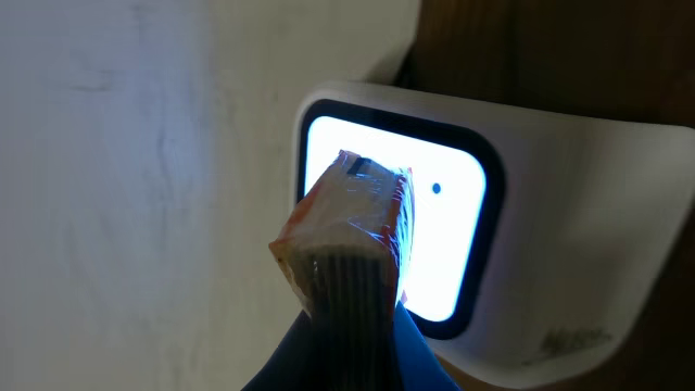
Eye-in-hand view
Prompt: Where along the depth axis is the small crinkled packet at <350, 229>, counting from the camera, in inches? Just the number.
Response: 3

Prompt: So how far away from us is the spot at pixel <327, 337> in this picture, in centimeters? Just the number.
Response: 7

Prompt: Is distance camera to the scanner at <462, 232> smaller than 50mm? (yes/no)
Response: no

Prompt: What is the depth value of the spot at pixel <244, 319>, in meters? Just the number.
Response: 0.24

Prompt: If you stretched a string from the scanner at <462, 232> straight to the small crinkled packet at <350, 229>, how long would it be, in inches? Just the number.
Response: 2

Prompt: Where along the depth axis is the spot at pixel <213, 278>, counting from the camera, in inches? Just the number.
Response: 8

